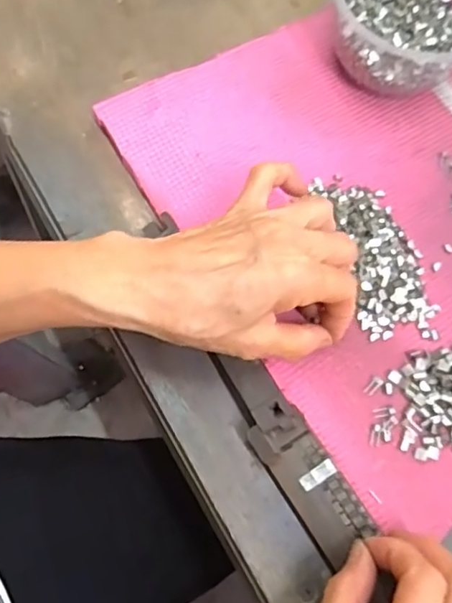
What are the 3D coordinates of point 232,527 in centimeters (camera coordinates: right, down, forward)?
(0.3, 12.8, 32.0)

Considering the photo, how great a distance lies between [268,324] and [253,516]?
0.11m

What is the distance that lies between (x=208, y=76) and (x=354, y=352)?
21.4cm

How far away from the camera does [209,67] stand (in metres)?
0.41

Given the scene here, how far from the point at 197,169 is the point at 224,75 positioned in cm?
7.7

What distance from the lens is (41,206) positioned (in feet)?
1.25

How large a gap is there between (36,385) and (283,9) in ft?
2.20

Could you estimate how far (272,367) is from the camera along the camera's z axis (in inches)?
13.51

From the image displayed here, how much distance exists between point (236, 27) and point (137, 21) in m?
0.07

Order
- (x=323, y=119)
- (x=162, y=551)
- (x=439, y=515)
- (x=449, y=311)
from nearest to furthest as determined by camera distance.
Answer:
(x=439, y=515) < (x=449, y=311) < (x=323, y=119) < (x=162, y=551)

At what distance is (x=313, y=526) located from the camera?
312 millimetres

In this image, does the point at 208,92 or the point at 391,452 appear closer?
the point at 391,452

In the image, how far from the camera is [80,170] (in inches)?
15.08

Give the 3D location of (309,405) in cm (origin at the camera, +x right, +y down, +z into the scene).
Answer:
(4.9, 6.2, 33.8)

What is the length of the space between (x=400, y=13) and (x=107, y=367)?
77.0cm

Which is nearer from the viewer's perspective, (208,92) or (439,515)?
(439,515)

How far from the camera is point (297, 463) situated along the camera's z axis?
1.043 ft

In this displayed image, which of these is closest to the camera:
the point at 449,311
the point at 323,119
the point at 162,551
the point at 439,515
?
the point at 439,515

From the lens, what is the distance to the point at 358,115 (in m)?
0.41

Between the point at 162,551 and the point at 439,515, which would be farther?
the point at 162,551

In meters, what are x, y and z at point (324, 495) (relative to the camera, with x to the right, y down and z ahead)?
(0.053, 0.106, 0.313)

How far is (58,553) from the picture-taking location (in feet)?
1.61

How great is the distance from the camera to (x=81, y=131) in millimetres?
395
